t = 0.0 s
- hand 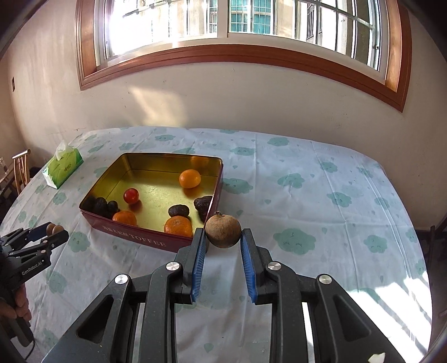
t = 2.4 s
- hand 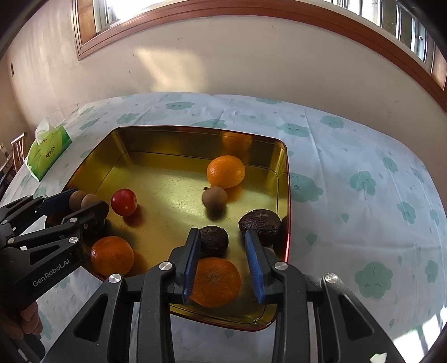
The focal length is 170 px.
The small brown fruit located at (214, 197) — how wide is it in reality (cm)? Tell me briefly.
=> The width across the small brown fruit located at (214, 197) works out to 2.5 centimeters.
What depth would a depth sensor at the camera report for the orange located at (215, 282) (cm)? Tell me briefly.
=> The estimated depth of the orange located at (215, 282) from the camera is 10.6 centimeters.
